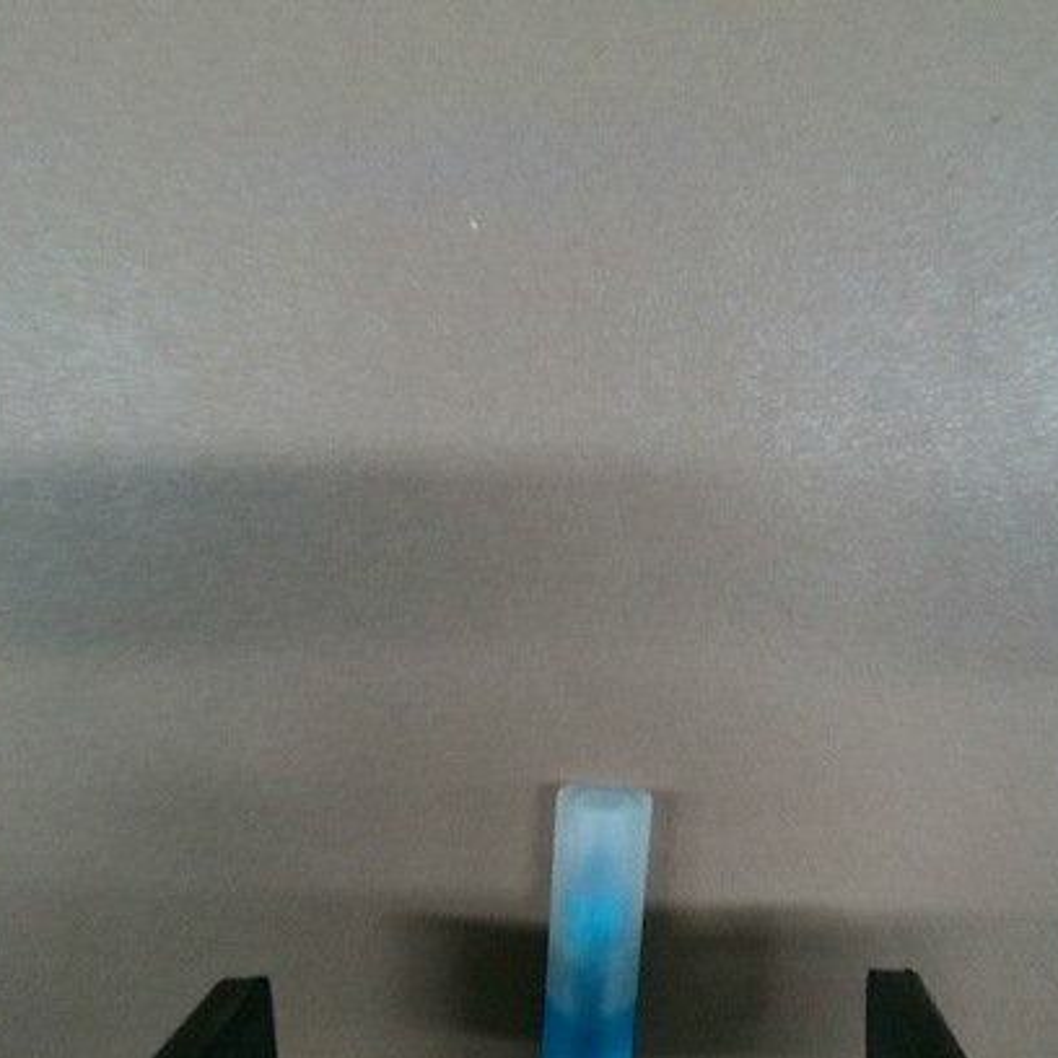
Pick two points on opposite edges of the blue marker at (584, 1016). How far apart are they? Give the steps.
Physical span ≈ 1.4 cm
Edge pixels: (546, 1013), (634, 1020)
Span in pixels = √((634 − 546)² + (1020 − 1013)²) = 88 px
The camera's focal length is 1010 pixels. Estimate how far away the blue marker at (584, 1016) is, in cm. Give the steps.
Distance from the camera = focal length × physical span ÷ span in pixels = 1010 × 1.4 ÷ 88 = 16.1 cm
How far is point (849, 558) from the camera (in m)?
0.16
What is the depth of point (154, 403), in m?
0.15
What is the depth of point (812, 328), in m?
0.15
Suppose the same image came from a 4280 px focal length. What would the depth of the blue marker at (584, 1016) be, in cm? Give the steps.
Distance from the camera = focal length × physical span ÷ span in pixels = 4280 × 1.4 ÷ 88 = 68.1 cm
